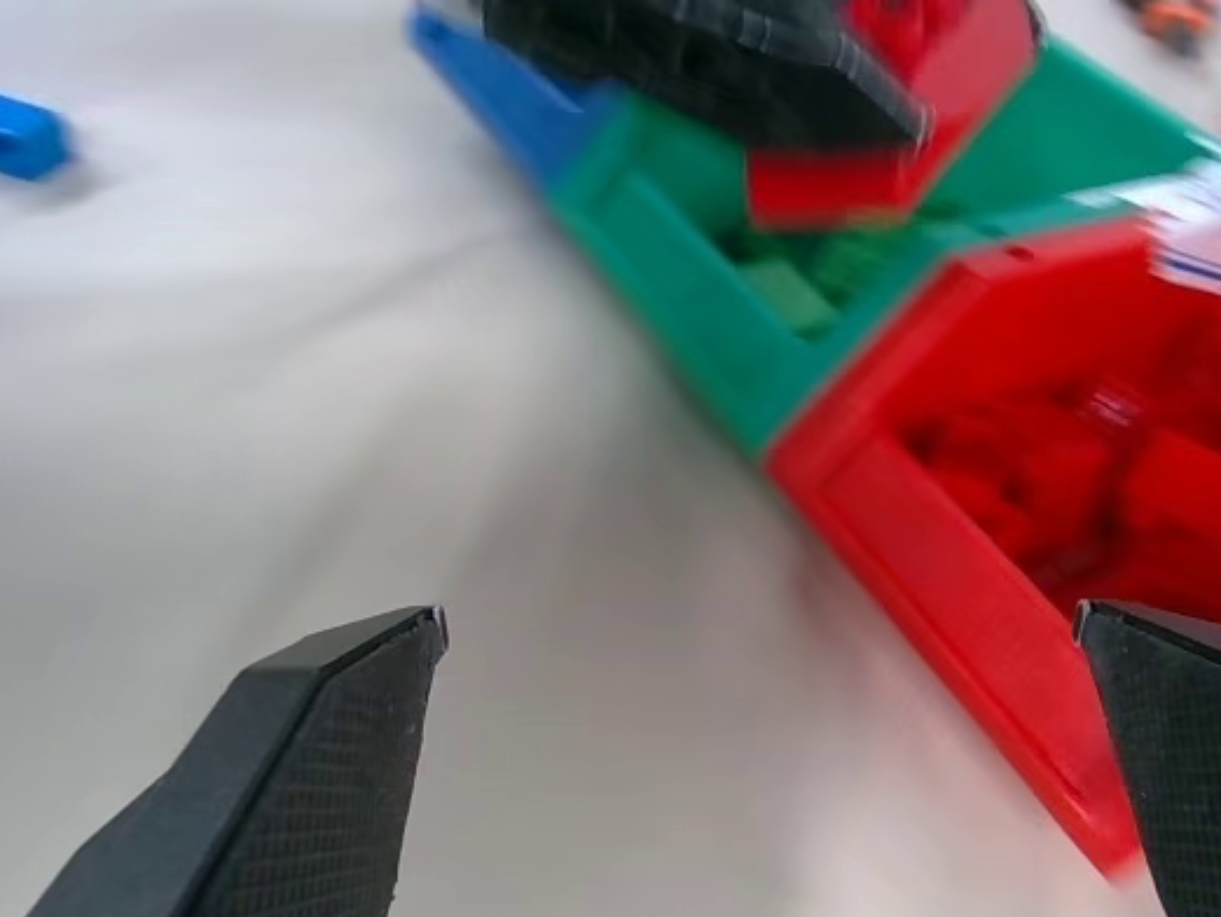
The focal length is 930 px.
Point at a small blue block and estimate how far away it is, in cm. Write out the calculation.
Location: (24, 132)
Edges: (30, 101), (30, 181)
Size in the image = 181 − 101 = 80 px
Physical size ≈ 2.4 cm
Depth = focal length × physical size / size in the image = 930 × 2.4 / 80 = 27.9 cm
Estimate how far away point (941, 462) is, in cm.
21.3
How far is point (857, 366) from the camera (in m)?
0.208
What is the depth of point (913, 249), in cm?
20.6
